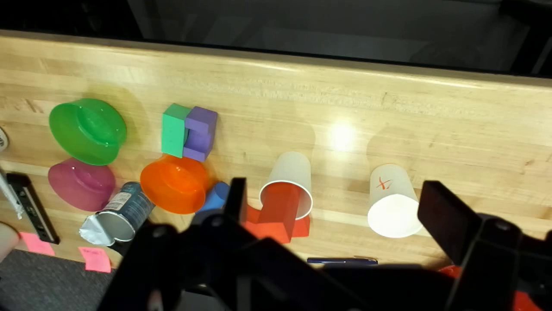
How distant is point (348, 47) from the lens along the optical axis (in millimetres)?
1408

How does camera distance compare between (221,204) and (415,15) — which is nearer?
(221,204)

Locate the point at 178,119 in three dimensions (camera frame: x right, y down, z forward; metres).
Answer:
(-0.147, -0.054, 0.476)

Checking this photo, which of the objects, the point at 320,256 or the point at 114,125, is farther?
the point at 320,256

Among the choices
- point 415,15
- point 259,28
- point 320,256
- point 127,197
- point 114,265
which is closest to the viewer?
point 127,197

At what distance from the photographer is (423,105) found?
17.10 inches

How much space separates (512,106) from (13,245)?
3.692 ft

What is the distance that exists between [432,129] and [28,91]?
0.660 m

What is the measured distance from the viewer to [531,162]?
45.5cm

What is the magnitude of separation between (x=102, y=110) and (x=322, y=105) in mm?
351

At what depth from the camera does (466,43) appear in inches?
51.56

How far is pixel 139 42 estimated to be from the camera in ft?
1.580

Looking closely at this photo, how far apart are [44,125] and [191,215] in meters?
0.317

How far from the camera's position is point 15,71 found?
1.721 feet

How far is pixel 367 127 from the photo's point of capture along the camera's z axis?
468 millimetres

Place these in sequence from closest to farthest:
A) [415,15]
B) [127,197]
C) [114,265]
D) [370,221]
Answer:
[370,221] < [127,197] < [114,265] < [415,15]

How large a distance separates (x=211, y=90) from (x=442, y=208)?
1.318 feet

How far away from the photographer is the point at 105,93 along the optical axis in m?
0.519

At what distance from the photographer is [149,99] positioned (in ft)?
1.675

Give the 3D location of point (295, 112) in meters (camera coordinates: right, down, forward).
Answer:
(0.029, -0.064, 0.477)

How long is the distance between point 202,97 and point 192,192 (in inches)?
8.00

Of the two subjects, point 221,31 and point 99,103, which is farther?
point 221,31

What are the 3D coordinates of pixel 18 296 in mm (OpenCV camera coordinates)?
(-2982, 1628, 3669)
